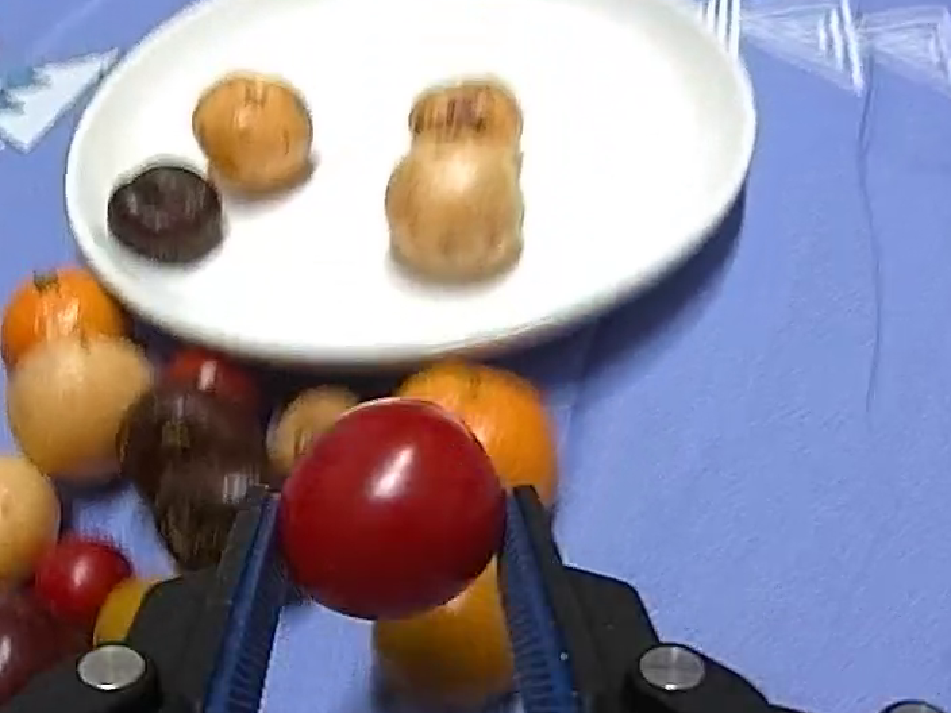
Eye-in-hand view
> What would you say the width of the dark brown wrinkled fruit seen at column 164, row 214 is? (Unit: centimetres) Reply in plain English.
The dark brown wrinkled fruit seen at column 164, row 214: about 4.0 cm.
> Tell me the distance from the camera to the pale yellow round fruit seen at column 73, row 389. (Unit: centimetres) Reply in plain English.
Somewhere near 21.7 cm.
> Let me know the depth of the dark brown wrinkled fruit seen at column 164, row 214. (Unit: centimetres) Reply in plain English.
Approximately 27.5 cm.
